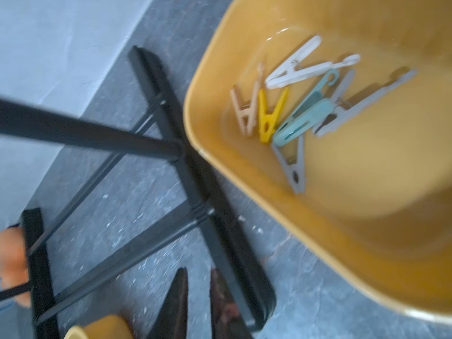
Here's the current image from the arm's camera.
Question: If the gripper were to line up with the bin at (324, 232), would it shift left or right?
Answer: Confirmed: right.

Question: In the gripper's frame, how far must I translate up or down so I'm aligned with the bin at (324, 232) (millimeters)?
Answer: It's 29 mm down.

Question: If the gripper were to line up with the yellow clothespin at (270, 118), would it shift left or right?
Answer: Confirmed: right.

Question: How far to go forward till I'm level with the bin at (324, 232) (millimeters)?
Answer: Roughly 59 mm.

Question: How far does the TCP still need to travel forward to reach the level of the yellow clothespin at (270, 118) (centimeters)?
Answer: 14.4 cm.

